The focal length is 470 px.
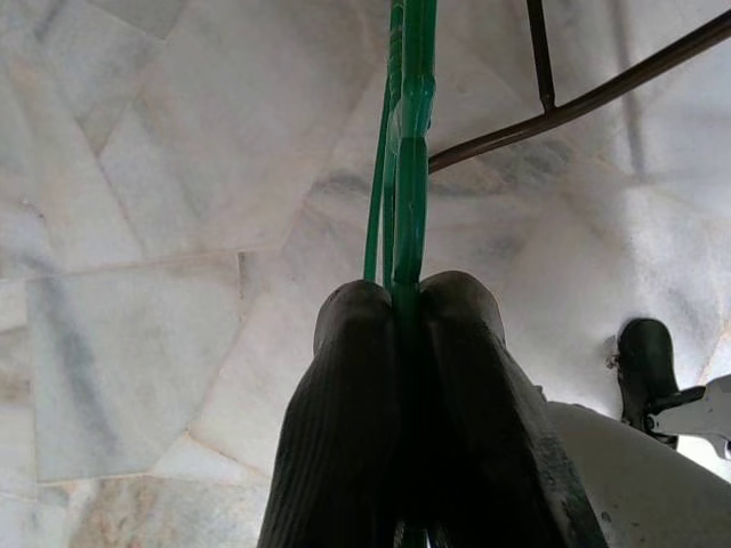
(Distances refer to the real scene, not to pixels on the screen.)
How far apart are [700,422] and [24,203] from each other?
3.265 feet

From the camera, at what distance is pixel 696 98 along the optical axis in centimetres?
65.0

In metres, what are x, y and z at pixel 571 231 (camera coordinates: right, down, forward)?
(0.280, -0.062, 0.645)

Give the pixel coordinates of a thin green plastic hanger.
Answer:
(408, 138)

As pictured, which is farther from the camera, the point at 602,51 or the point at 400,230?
the point at 602,51

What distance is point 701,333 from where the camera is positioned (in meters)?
0.627

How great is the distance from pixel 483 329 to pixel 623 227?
0.664 m

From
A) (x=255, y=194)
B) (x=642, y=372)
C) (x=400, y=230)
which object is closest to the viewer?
(x=400, y=230)

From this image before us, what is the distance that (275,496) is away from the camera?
0.215ft

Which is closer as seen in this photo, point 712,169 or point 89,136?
point 712,169

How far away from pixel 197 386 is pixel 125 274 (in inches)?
8.17

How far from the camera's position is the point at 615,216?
2.110 ft

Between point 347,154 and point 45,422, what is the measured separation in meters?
0.622

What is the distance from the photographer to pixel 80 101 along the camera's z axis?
2.433 feet

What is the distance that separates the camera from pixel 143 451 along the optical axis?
692 mm

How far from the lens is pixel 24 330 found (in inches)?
28.39

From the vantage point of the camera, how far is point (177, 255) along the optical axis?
704mm

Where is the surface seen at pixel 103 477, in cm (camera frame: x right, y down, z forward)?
(-40.5, 30.6, 69.6)
